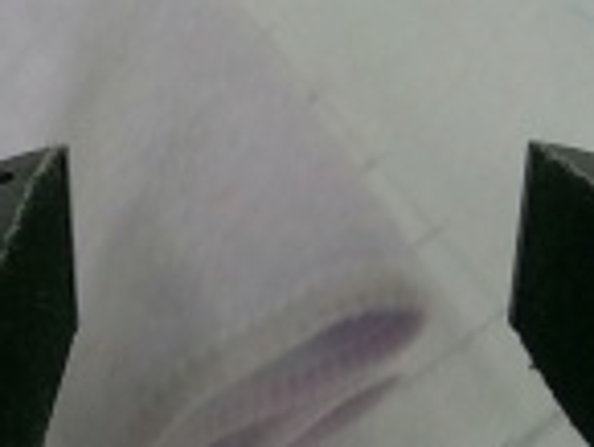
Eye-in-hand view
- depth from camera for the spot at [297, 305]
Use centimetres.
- Its depth is about 12.6 cm.
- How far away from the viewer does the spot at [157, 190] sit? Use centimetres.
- About 15.0 cm.
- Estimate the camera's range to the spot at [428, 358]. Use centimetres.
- Estimated at 16.4 cm.
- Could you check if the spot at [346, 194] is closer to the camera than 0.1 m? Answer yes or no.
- No
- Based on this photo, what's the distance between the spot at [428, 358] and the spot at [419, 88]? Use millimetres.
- Straight line: 58 mm.
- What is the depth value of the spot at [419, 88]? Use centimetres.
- Maybe 18.8 cm.
